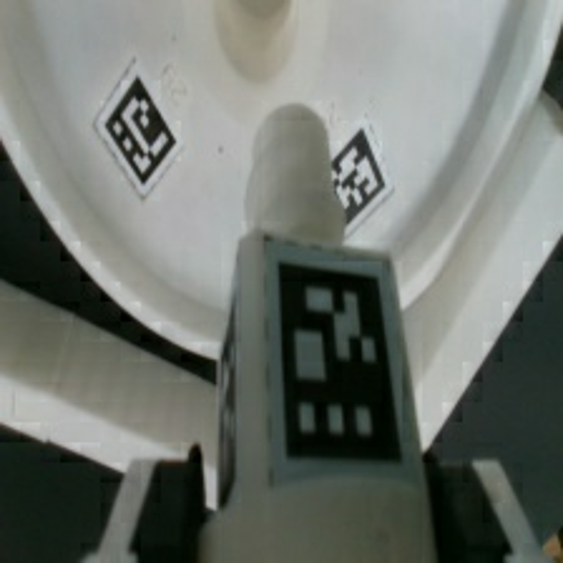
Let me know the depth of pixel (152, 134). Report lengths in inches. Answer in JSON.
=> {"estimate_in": 6.4}
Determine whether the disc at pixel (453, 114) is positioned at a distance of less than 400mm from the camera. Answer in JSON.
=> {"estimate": true}
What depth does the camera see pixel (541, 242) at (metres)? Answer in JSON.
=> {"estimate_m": 0.157}
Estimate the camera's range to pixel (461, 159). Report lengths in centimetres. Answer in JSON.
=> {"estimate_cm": 16.7}
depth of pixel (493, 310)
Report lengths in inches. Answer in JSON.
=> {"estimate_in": 6.7}
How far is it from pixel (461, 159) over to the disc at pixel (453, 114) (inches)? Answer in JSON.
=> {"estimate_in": 0.5}
